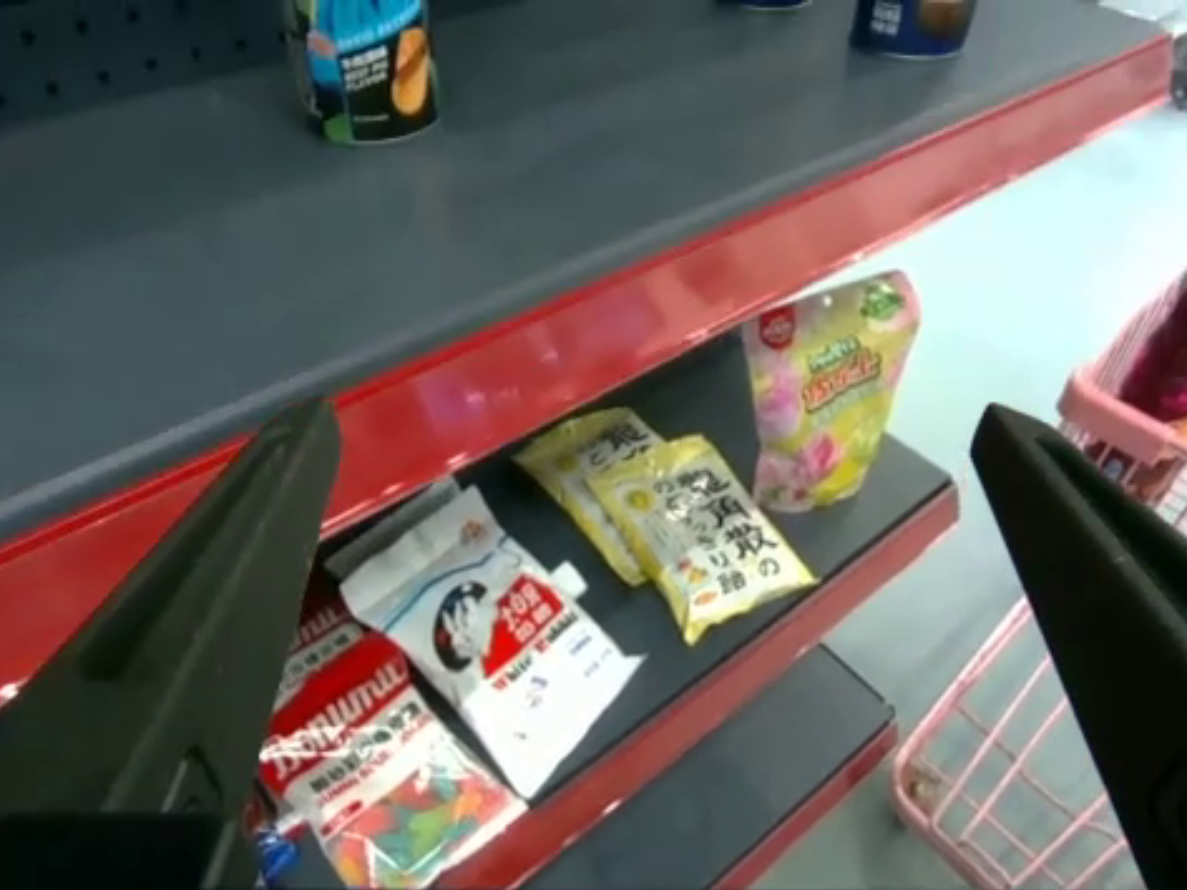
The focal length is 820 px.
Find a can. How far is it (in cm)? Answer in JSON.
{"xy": [358, 38], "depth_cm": 35.8}
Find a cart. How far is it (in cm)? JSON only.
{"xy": [1012, 813], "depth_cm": 106.6}
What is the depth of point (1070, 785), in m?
1.10
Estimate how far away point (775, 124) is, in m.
0.39
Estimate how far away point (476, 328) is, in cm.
28.7
